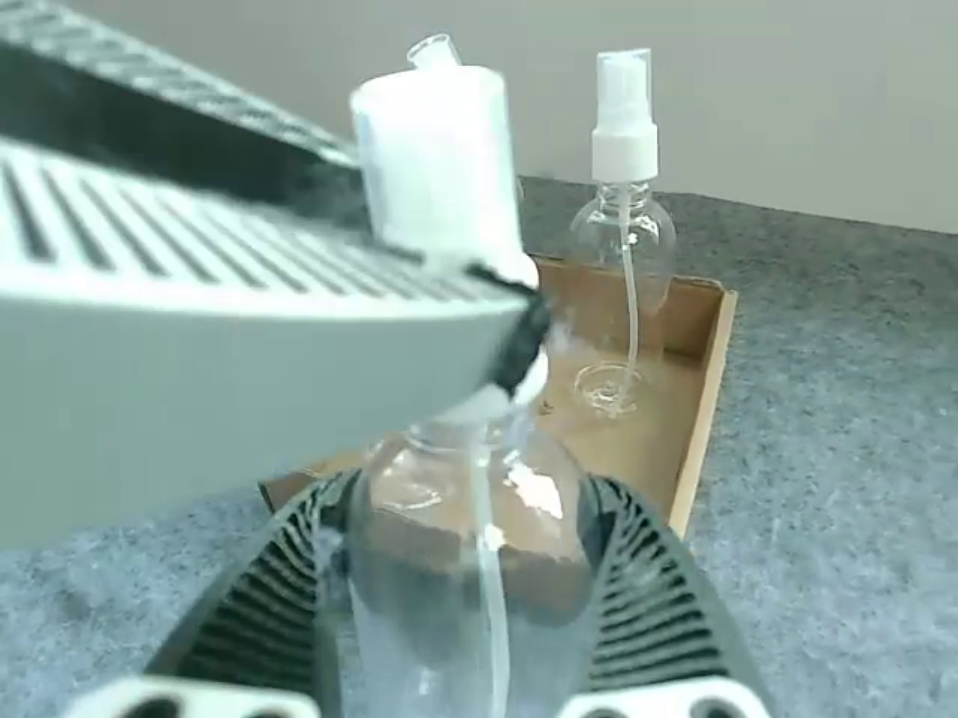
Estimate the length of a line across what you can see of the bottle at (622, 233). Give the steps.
True size ≈ 3.8 cm
Edges: (571, 233), (674, 233)
Apparent size = 674 - 571 = 103 px
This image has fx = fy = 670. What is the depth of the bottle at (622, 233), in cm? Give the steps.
Depth = focal length * true size / apparent size = 670 * 3.8 / 103 = 24.7 cm
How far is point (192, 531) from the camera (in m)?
0.26
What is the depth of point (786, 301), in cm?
35.6
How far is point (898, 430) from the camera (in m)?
0.28
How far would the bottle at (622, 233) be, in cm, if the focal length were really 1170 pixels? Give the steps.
Depth = focal length * true size / apparent size = 1170 * 3.8 / 103 = 43.2 cm
